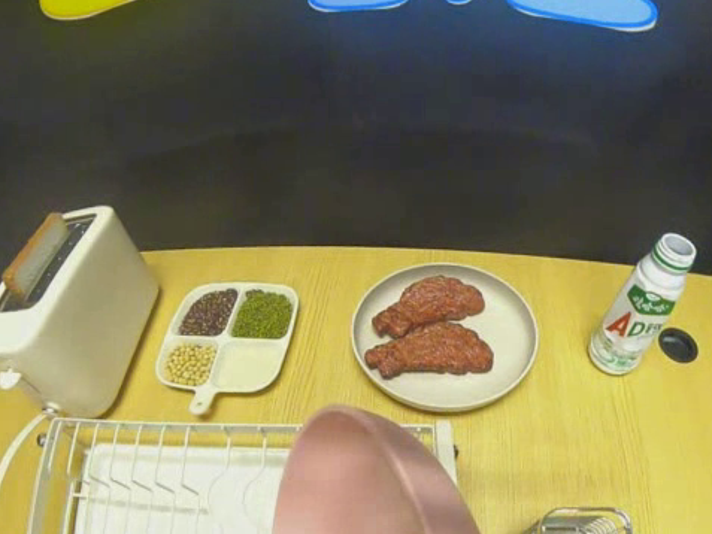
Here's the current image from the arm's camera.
Q1. how far between the spot at (421, 84) and the wooden table seen at (709, 461)
Answer in mm. Reply in plain English.
A1. The direct distance between the spot at (421, 84) and the wooden table seen at (709, 461) works out to 555 millimetres.

Q2. how far between the white four-part tray seen at (229, 336) and the small bottle seen at (636, 308)
Answer in mm. Reply in plain English.
A2. The direct distance between the white four-part tray seen at (229, 336) and the small bottle seen at (636, 308) works out to 427 millimetres.

Q3. how far between the spot at (367, 203) and the spot at (202, 410)
Answer in mm. Reply in plain English.
A3. The direct distance between the spot at (367, 203) and the spot at (202, 410) works out to 343 millimetres.

Q4. how far between the spot at (360, 288) and the spot at (545, 96)
Answer in mm. Reply in plain English.
A4. The direct distance between the spot at (360, 288) and the spot at (545, 96) works out to 335 millimetres.

